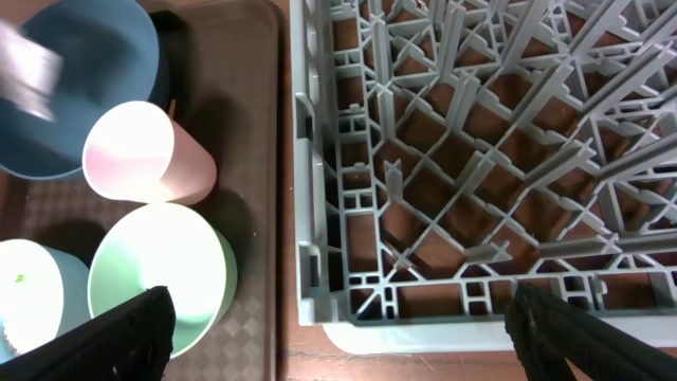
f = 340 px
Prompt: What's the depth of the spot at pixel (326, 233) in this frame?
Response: Approximately 9 inches.

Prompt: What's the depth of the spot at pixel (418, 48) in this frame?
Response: Approximately 12 inches.

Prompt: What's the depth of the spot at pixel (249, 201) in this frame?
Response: Approximately 12 inches.

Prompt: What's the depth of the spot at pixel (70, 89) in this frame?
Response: Approximately 15 inches.

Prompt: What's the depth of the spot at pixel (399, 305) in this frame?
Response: Approximately 11 inches.

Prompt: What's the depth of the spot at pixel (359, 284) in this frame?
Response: Approximately 11 inches.

